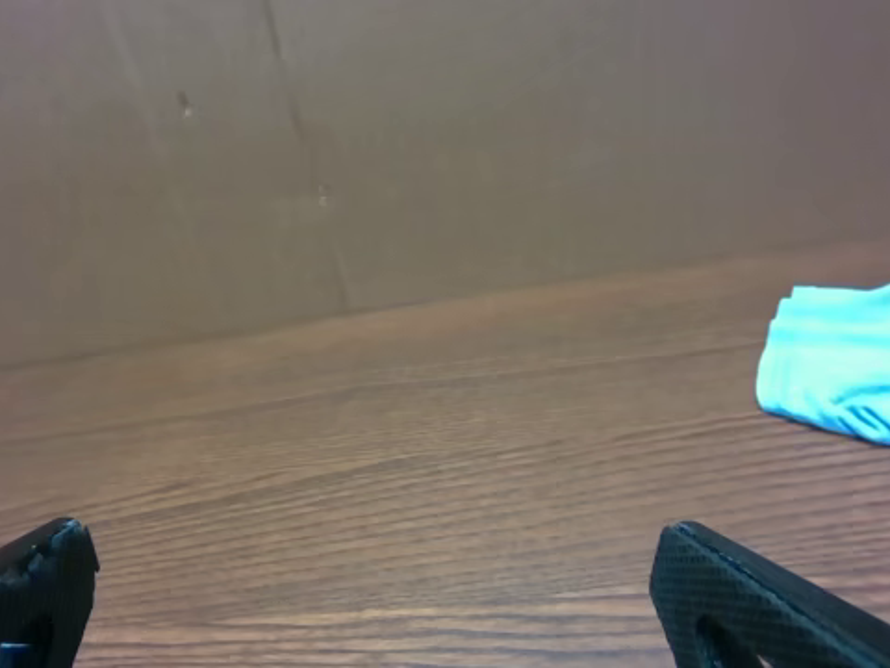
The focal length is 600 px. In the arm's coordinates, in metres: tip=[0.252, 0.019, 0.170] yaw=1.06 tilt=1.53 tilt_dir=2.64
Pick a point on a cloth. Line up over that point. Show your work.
Cloth: pixel (866, 359)
Going straight down, the gripper lands: below the picture
Offset right in the picture: about 0.290 m
Offset up in the picture: about 0.269 m
Picture right, in the arm's axes = (cos(yaw), sin(yaw)) = (cos(1.06), sin(1.06)) = (0.489, 0.872)
Picture up, in the arm's axes = (-sin(yaw), cos(yaw)) = (-0.872, 0.489)
Move = offset right * picture right + offset up * picture up = 0.290 * (0.489, 0.872) + 0.269 * (-0.872, 0.489) = (-0.093, 0.384) m
Goal = tip + move = (0.252, 0.019) + (-0.093, 0.384) = (0.159, 0.403) m
Length of the move = sqrt((-0.093)^2 + 0.384^2) = 0.395 m
Lined up already (within 0.02 m)? 0.395 >= 0.02, so no
